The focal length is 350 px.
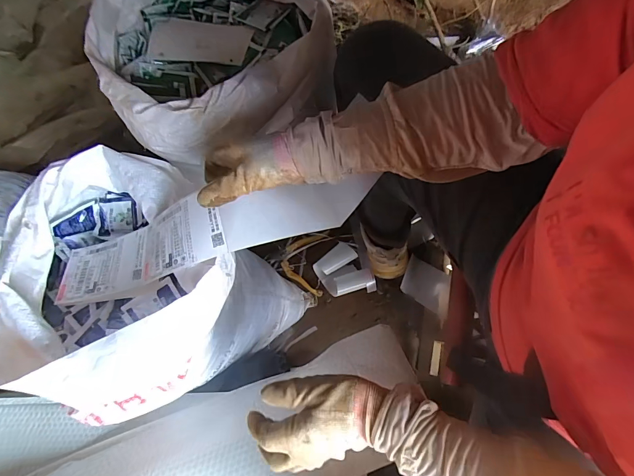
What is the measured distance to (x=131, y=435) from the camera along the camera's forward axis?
49.6cm

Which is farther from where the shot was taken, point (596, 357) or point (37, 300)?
point (37, 300)

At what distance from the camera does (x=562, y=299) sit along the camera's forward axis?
0.228m

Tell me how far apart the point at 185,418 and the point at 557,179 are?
53.1 cm

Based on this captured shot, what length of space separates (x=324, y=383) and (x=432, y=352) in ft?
1.408

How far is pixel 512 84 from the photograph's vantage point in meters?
0.284

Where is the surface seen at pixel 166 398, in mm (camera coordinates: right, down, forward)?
(-179, 191, 421)

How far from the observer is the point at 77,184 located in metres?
0.448

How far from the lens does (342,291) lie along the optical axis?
2.371 feet

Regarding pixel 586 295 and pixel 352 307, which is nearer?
pixel 586 295

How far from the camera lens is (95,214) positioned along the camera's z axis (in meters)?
0.504

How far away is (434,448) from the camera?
0.909ft

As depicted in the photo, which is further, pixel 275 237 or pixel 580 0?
pixel 275 237

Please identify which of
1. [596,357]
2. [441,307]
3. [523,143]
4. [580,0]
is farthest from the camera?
[441,307]

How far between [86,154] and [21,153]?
1.697ft

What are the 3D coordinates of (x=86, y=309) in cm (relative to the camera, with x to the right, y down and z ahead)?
(-28.1, 8.8, 43.0)

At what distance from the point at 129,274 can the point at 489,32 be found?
2.966ft

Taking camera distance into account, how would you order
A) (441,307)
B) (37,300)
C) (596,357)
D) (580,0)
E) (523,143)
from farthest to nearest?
1. (441,307)
2. (37,300)
3. (523,143)
4. (580,0)
5. (596,357)

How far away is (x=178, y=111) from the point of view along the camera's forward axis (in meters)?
0.399

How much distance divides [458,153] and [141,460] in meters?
0.536

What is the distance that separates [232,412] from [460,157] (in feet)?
1.466

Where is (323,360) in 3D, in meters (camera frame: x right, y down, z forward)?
(0.010, 0.188, 0.542)

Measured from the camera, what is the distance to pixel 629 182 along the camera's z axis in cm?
19.0
